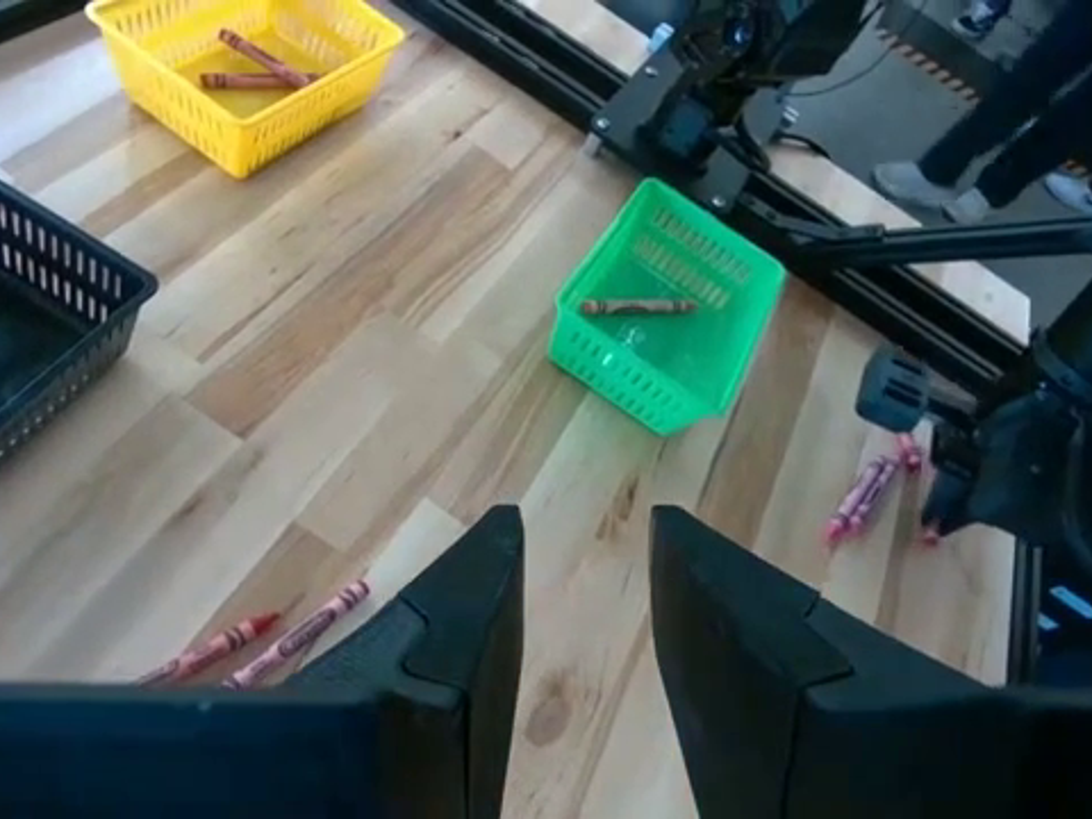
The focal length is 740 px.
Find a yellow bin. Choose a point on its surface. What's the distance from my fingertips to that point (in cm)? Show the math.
Where the fingertips would meet: at (594, 544), depth ≈ 11.0 cm
Yellow bin: at (326, 35), depth ≈ 50.3 cm
Forward = object depth - fingertip depth = 50.3 - 11.0 = 39.3 cm
Right of the fingertips ≈ -14.7 cm
Down from the fingertips ≈ -28.1 cm
Straight-line distance = sqrt(forward^2 + right^2 + down^2) = sqrt(39.3^2 + (-14.7)^2 + (-28.1)^2) = 50.5 cm
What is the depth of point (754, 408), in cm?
49.9
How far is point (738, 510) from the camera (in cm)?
45.1
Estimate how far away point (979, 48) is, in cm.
281.5
